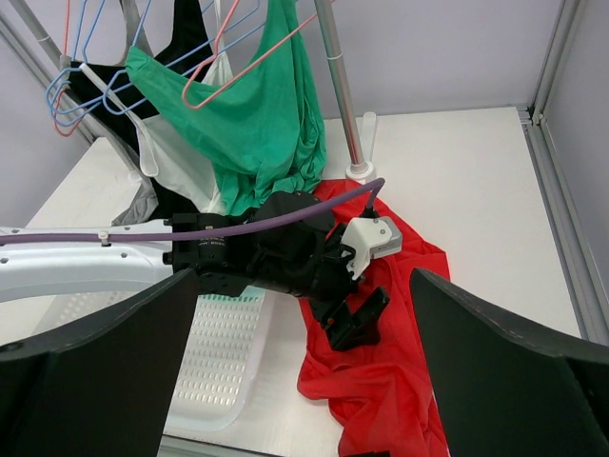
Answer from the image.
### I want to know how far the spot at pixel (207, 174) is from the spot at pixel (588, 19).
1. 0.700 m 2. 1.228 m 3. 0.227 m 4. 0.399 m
1. 0.700 m

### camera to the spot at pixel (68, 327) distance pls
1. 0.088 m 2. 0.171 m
1. 0.088 m

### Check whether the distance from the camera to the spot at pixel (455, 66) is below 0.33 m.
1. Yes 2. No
2. No

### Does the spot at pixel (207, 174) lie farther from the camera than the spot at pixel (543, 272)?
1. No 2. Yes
2. Yes

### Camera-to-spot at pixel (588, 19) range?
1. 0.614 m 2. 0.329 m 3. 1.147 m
1. 0.614 m

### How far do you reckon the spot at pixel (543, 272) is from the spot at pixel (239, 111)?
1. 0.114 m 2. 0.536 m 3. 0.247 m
2. 0.536 m

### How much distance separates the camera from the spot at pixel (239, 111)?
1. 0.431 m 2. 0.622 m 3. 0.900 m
2. 0.622 m

